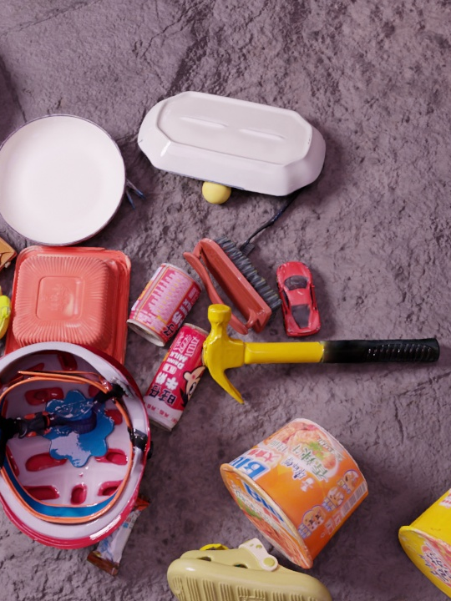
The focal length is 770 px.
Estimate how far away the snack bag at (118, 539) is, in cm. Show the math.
Edges: (140, 493), (99, 569)
Actual size across the view: about 10.6 cm
Apparent size = sqrt((140 - 99)^2 + (569 - 493)^2) = 86 px
Depth = focal length * actual size / apparent size = 770 * 10.6 / 86 = 94.9 cm
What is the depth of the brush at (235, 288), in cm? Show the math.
Edges: (197, 243), (266, 324)
Actual size across the view: about 14.2 cm
Apparent size = sqrt((266 - 197)^2 + (324 - 243)^2) = 106 px
Depth = focal length * actual size / apparent size = 770 * 14.2 / 106 = 103.2 cm
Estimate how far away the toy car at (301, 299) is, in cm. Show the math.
Edges: (290, 261), (305, 336)
Actual size across the view: about 10.2 cm
Apparent size = sqrt((305 - 290)^2 + (336 - 261)^2) = 76 px
Depth = focal length * actual size / apparent size = 770 * 10.2 / 76 = 103.3 cm
